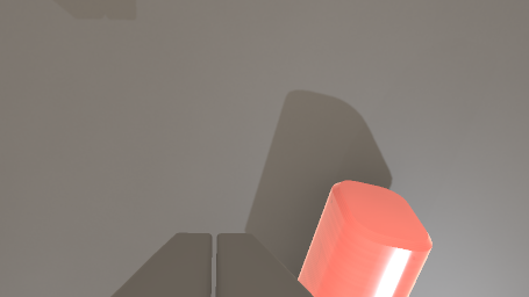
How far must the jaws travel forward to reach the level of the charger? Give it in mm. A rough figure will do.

18 millimeters.

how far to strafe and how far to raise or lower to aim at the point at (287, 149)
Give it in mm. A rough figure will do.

Right: 21 millimeters and up: 3 millimeters.

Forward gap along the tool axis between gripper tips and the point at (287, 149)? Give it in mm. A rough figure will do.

49 millimeters.

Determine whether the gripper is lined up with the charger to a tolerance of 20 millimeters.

Nope.

